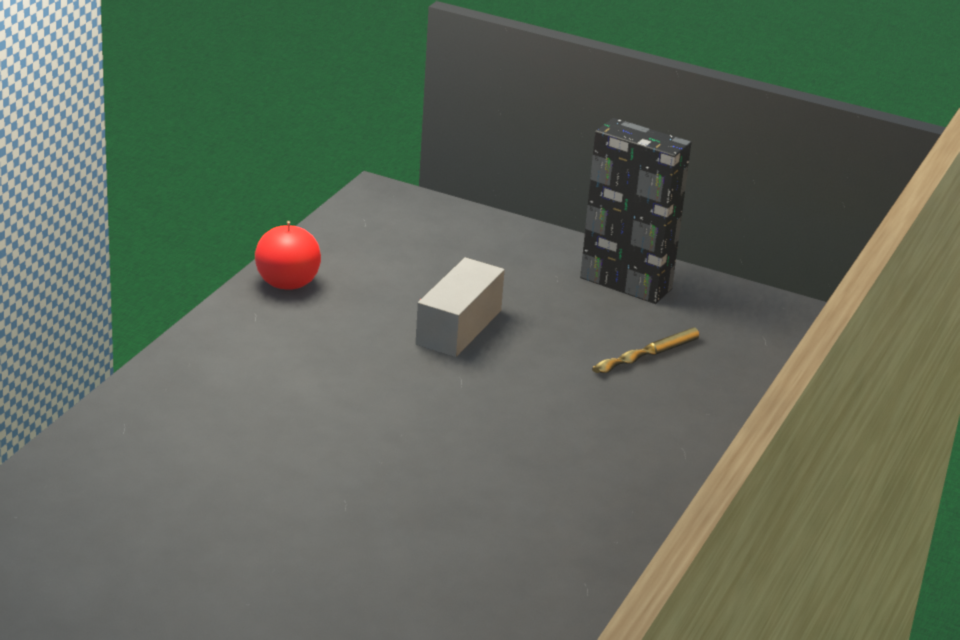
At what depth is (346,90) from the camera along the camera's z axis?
15.077 ft

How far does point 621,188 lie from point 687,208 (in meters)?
0.298

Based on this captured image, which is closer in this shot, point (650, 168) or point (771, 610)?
point (771, 610)

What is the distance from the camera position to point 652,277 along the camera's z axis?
6.635 feet

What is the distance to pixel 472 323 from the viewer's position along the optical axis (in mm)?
1942

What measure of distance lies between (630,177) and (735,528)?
83.4cm

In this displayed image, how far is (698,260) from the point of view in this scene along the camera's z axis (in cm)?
230.3

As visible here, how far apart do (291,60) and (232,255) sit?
0.927m

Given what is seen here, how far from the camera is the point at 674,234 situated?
6.618ft

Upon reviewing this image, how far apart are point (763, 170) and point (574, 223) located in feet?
0.817

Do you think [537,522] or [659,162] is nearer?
[537,522]

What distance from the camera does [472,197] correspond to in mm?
2401

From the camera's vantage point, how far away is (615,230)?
6.632ft

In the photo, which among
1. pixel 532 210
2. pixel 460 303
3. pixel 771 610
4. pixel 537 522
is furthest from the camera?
pixel 532 210

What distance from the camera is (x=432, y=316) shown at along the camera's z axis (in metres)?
1.917

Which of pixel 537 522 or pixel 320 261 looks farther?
pixel 320 261

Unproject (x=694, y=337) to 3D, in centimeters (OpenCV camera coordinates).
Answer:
(20.9, 1.7, 197.3)

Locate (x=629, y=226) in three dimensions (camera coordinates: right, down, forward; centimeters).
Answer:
(14.8, -9.3, 201.1)

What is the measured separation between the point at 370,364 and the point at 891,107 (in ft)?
9.979

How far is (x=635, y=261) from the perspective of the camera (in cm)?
202.5

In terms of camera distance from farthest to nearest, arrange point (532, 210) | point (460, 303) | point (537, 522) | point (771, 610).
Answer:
1. point (532, 210)
2. point (460, 303)
3. point (537, 522)
4. point (771, 610)

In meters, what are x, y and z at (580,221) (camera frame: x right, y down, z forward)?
(0.116, -0.114, 2.350)

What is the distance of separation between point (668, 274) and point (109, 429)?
0.591 meters
